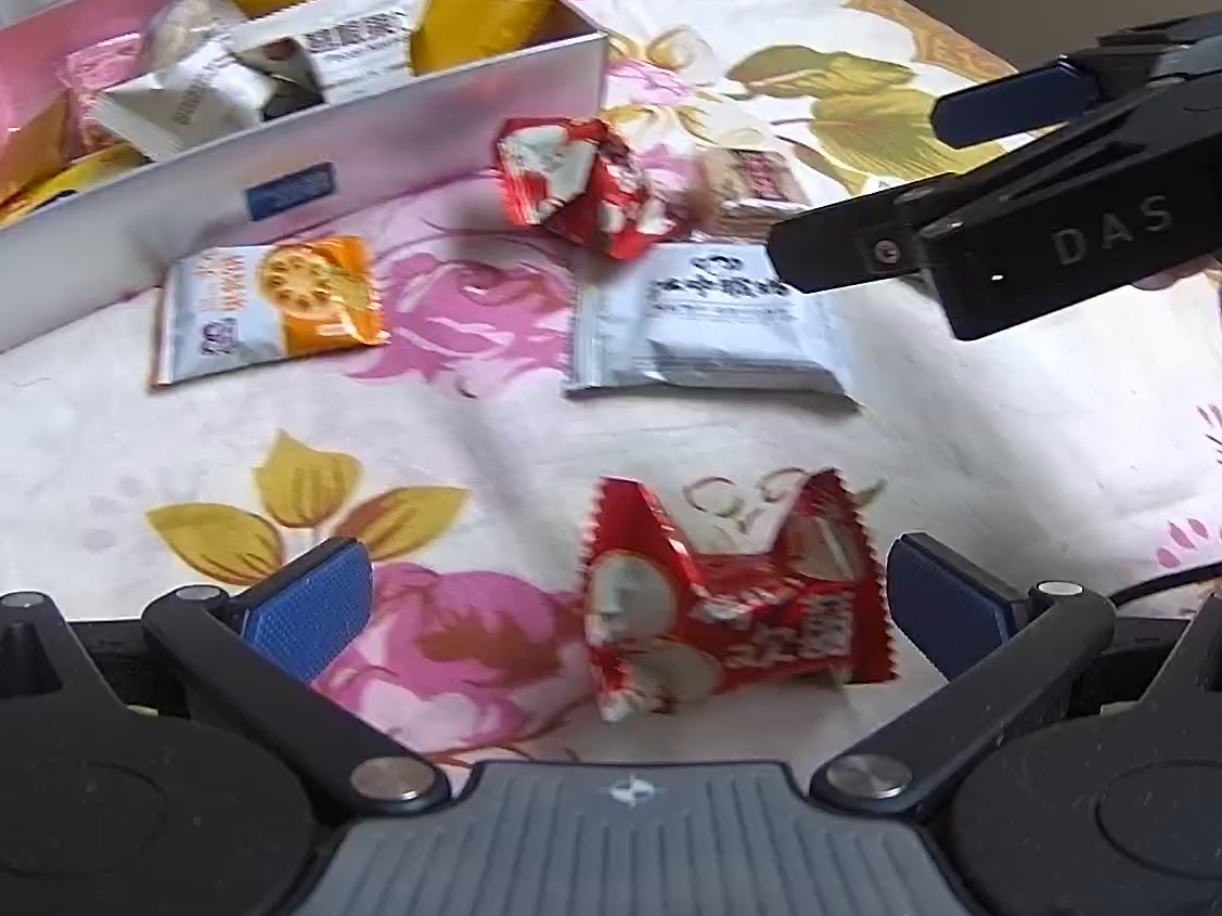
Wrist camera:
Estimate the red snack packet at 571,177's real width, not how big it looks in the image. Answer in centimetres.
about 4 cm
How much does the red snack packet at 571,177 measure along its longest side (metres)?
about 0.06 m
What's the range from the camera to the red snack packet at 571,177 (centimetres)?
about 25 cm
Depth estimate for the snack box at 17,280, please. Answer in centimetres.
about 21 cm
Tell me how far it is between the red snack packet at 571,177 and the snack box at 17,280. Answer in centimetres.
about 19 cm
